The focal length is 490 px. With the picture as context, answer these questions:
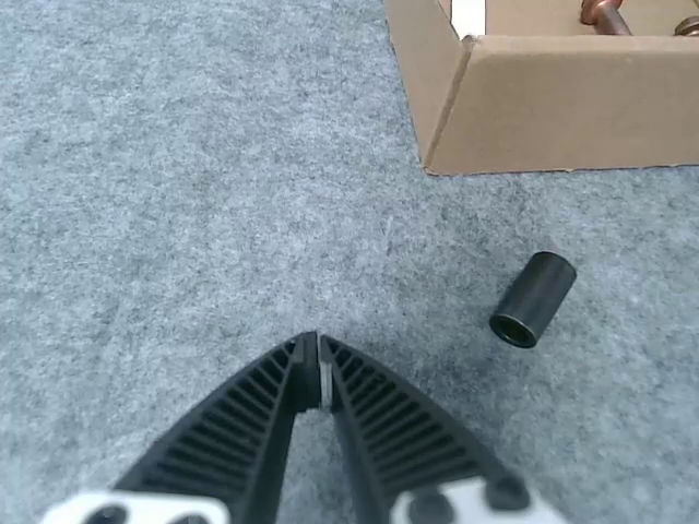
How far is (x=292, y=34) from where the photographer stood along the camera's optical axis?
0.808 ft

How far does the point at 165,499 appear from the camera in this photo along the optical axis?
7.7cm

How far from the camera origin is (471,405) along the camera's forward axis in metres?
0.173

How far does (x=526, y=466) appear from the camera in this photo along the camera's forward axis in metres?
0.166

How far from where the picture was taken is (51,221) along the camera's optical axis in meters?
0.188

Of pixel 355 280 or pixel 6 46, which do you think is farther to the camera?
pixel 6 46

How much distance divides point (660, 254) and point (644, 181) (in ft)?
0.125

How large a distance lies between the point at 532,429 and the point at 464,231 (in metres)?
0.079

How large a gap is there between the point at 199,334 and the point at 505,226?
0.130m

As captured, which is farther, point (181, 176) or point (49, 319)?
point (181, 176)

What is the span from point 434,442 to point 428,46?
6.07 inches

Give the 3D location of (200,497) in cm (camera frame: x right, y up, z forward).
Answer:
(-2.4, -3.8, 7.9)

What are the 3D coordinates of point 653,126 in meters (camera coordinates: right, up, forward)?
(0.124, 0.055, 0.200)

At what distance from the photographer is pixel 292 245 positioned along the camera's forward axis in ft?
0.635

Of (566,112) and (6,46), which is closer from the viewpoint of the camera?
(566,112)

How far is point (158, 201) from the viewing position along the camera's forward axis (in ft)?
0.643

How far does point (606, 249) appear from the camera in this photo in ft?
0.682

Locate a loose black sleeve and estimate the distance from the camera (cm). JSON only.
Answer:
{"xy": [533, 299], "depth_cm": 17.6}
